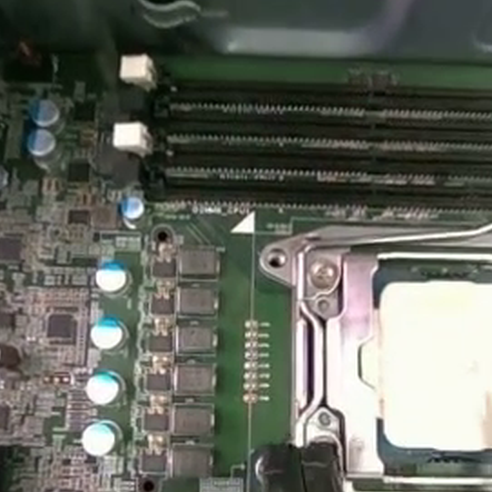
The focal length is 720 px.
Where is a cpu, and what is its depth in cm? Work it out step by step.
Position in the image: (452, 358)
Opposite edges: (453, 280), (453, 451)
Size in pixels = 451 - 280 = 171 px
Real size ~ 4.5 cm
Distance = focal length * real size / size in pixels = 720 * 4.5 / 171 = 18.9 cm
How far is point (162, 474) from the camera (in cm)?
18.8
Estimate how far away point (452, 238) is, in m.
0.207
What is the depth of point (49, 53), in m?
0.221
